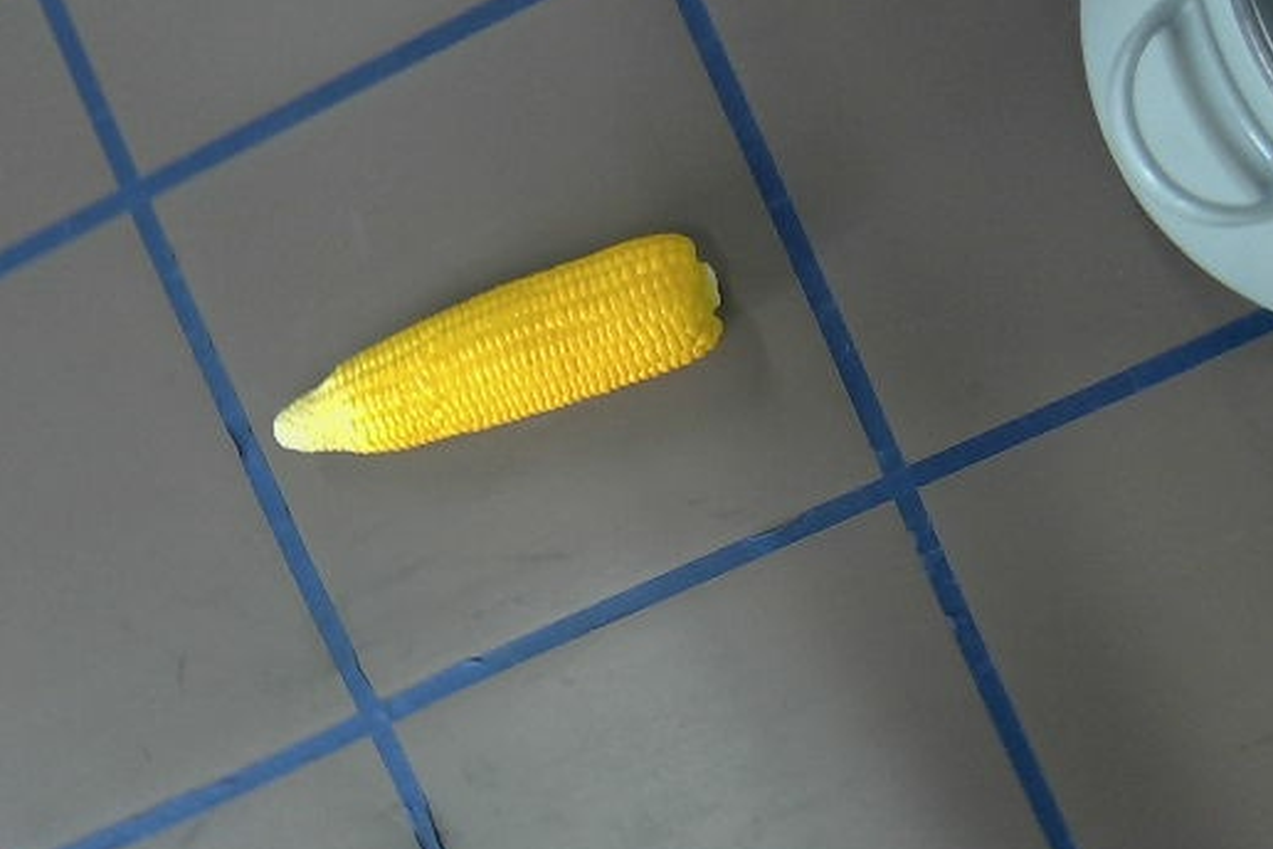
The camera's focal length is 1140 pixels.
If the corn slid into the pot handle, which way would the pot handle get knocked from the camera's view, left or right?
(1) left
(2) right
(2) right
Seen by the camera, which item is not farther left, the pot handle or the corn?
(1) the pot handle
(2) the corn
(1) the pot handle
